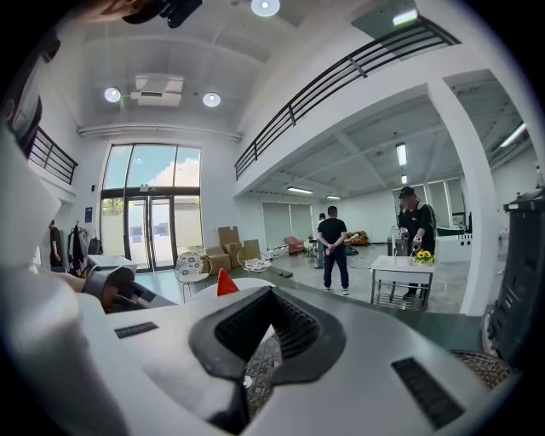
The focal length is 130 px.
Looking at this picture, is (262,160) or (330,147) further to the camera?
(262,160)

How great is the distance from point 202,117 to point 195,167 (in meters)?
1.728

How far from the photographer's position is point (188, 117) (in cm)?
295.6

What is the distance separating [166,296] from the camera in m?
1.681

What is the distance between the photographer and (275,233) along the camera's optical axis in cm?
491.7

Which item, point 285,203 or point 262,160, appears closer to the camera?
point 262,160

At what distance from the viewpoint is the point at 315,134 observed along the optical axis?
1505 mm

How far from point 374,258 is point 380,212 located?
2.213 m

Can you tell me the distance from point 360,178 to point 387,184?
5.050 ft

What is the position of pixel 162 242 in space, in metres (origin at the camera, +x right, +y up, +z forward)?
(-3.192, -0.556, 2.999)

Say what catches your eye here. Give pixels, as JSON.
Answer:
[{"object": "tall glass doors", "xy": [152, 209]}]

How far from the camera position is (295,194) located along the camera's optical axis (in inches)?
213.23

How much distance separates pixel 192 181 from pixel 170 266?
2.657 meters

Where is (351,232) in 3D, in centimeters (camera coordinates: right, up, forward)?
(333.9, -39.3, 502.0)

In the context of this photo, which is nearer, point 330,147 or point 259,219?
point 330,147

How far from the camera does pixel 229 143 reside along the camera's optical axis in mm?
4053

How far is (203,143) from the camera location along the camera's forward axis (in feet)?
11.777

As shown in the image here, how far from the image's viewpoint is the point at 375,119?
128.2cm
